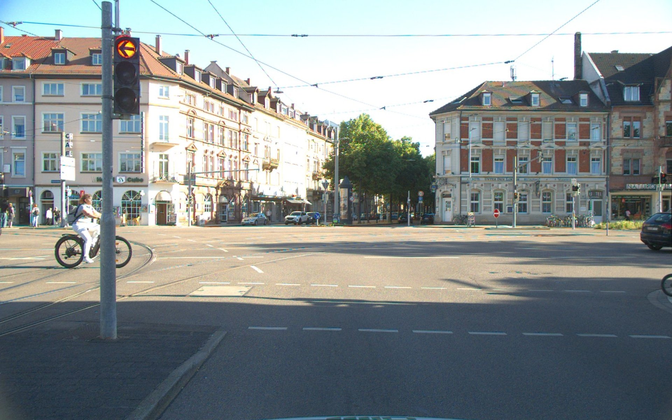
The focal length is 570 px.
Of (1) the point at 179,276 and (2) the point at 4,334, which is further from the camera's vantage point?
(1) the point at 179,276

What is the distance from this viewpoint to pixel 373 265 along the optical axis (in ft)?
47.3

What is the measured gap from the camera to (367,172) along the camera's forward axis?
69.4 m

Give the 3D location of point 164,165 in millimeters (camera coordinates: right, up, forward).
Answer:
(-18159, 4022, 58074)

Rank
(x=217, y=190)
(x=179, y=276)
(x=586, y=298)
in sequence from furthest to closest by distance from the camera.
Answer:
(x=217, y=190) → (x=179, y=276) → (x=586, y=298)

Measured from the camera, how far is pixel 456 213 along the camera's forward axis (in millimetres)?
57882

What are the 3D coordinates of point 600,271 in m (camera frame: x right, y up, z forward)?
(6.32, -1.51, 13.80)

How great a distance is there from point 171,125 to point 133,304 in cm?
5294

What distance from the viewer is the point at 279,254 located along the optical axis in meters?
17.4

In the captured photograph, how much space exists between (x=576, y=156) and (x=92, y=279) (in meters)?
55.8

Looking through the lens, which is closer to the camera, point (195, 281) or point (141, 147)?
point (195, 281)

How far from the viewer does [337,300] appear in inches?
353

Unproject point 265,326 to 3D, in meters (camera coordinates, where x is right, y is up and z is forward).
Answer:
(-0.96, -1.44, 7.13)

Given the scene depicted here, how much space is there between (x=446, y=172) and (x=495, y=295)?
50.8 metres

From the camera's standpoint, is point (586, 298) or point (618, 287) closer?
point (586, 298)

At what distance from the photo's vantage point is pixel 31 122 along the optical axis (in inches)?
2242

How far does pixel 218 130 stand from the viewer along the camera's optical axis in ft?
223

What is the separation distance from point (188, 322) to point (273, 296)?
223 centimetres

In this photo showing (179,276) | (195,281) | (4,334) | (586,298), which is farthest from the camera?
(179,276)

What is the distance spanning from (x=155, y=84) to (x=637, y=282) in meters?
53.6

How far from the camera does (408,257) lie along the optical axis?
16817 mm

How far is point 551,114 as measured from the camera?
5816 cm

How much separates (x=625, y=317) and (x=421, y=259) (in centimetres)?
833
